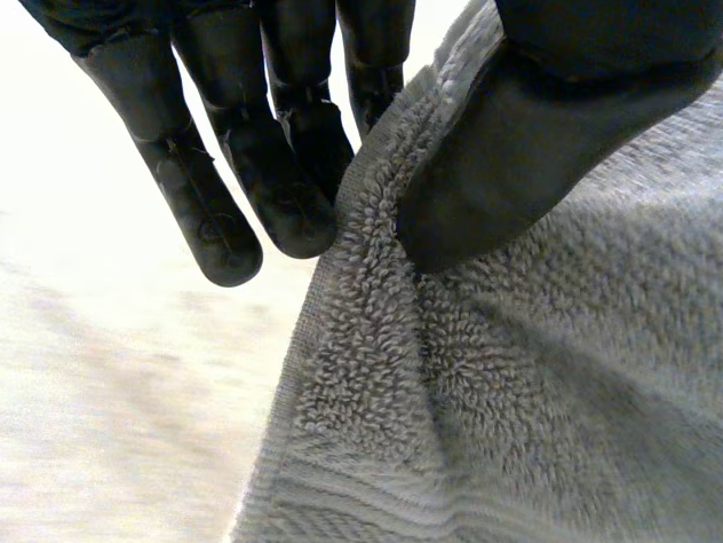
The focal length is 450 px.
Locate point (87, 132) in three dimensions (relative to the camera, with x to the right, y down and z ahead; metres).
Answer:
(-0.372, -0.189, 0.607)

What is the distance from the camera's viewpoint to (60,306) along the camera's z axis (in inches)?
19.79

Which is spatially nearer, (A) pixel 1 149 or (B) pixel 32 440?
(B) pixel 32 440

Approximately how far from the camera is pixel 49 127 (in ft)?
1.916

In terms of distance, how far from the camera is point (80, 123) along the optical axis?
608 millimetres

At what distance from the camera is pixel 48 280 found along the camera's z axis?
510 millimetres

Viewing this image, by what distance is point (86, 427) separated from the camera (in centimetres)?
46.4

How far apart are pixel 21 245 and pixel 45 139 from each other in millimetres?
156

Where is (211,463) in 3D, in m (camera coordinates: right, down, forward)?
(-0.171, 0.218, 0.505)

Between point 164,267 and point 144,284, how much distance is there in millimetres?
34

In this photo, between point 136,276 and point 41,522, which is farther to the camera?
point 136,276

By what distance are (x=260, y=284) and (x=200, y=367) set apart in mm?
142

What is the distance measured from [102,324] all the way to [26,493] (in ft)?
0.581

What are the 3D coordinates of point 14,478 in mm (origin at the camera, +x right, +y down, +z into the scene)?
(-330, 197, 421)

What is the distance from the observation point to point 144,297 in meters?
0.552

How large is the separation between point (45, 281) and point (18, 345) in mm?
77

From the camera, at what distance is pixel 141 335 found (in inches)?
20.86

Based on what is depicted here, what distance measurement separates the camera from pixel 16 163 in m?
0.548

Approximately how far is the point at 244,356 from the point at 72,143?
0.362 m

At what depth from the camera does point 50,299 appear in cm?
50.1

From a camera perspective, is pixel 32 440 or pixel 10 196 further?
pixel 10 196
